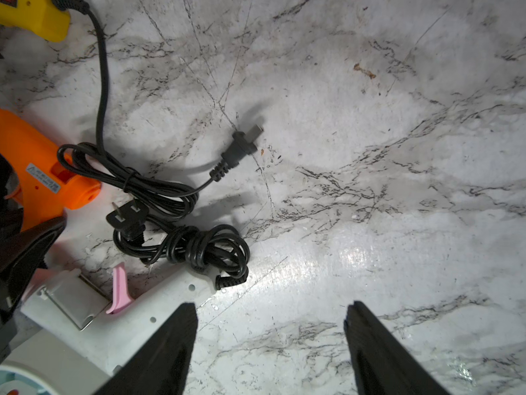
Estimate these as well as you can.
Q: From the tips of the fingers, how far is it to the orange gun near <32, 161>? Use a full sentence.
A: From the fingertips, the distance to the orange gun near <32, 161> comes to 22.6cm.
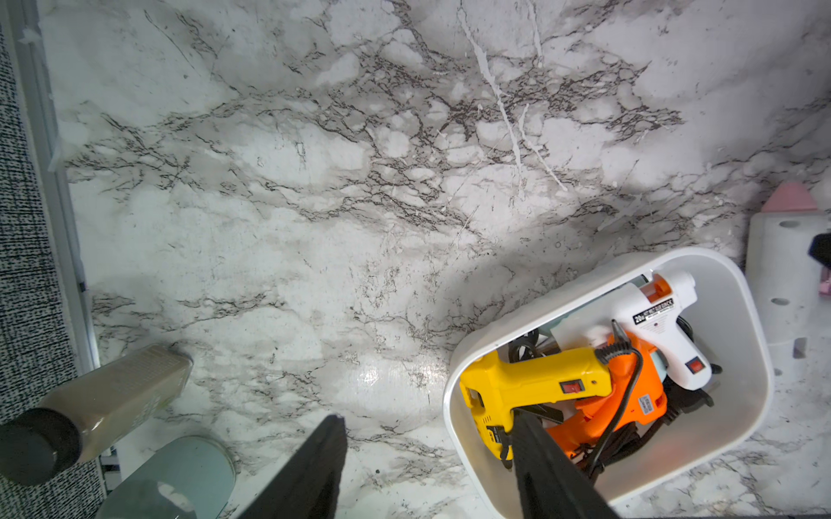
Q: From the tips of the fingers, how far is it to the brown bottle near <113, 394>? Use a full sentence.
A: From the fingertips, the distance to the brown bottle near <113, 394> comes to 26.1cm.
